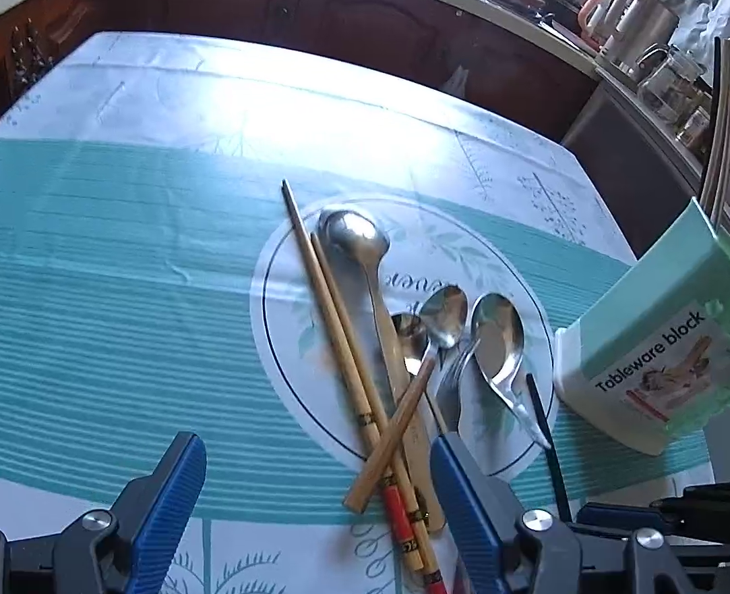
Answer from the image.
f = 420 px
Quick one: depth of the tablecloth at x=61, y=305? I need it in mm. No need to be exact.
~167mm

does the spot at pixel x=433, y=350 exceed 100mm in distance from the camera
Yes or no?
yes

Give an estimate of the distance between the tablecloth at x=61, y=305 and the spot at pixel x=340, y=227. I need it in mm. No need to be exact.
~169mm

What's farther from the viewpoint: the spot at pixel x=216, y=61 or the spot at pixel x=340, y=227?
the spot at pixel x=216, y=61

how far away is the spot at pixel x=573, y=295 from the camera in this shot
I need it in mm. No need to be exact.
~322mm

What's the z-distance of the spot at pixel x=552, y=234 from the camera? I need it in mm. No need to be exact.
~367mm

